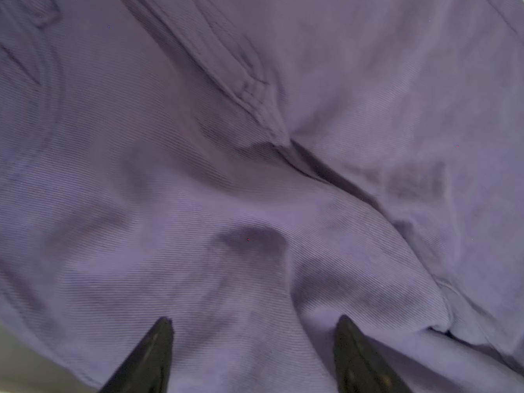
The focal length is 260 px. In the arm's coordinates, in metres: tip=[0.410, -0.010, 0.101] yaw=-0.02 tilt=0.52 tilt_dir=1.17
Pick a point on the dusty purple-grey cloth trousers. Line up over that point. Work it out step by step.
Dusty purple-grey cloth trousers: at (251, 142)
Where the gripper would land: (225, 258)
Offset right in the picture ~ 0.017 m
Offset up in the picture ~ 0.073 m
Picture right, in the arm's axes = (cos(yaw), sin(yaw)) = (cos(-0.02), sin(-0.02)) = (1.000, -0.020)
Picture up, in the arm's axes = (-sin(yaw), cos(yaw)) = (0.020, 1.000)
Move = offset right * picture right + offset up * picture up = 0.017 * (1.000, -0.020) + 0.073 * (0.020, 1.000) = (0.018, 0.073) m
New position = tip + move = (0.410, -0.010) + (0.018, 0.073) = (0.428, 0.063) m
Length of the move = sqrt(0.018**2 + 0.073**2) = 0.075 m
Lined up before the move (within 0.02 m)? 0.075 >= 0.02, so no
